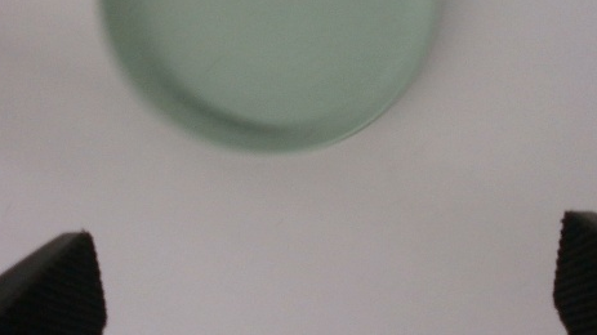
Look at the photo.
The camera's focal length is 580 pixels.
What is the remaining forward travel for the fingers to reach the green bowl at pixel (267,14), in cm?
22.5
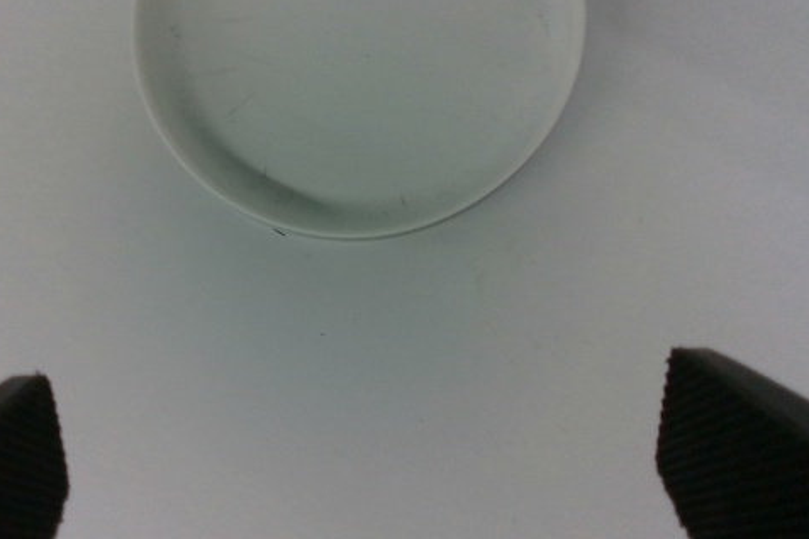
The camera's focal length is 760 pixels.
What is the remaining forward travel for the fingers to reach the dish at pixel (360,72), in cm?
23.1
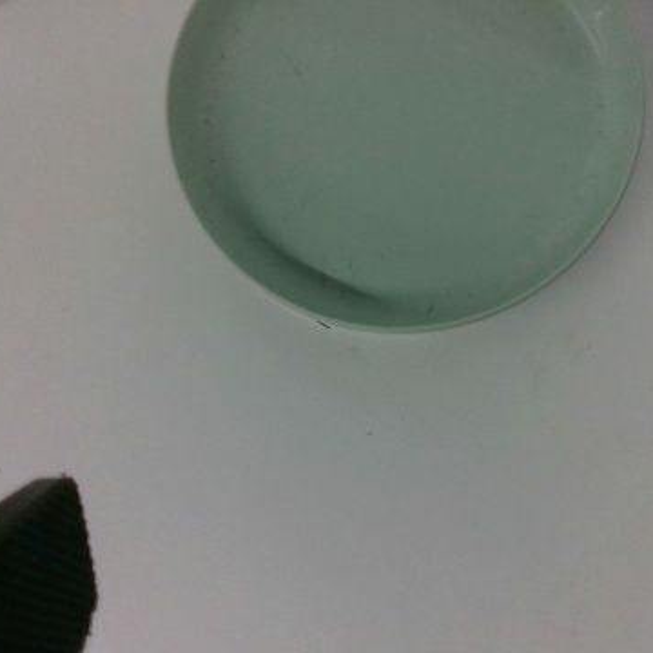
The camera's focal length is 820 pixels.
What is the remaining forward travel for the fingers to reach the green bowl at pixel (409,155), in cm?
23.1
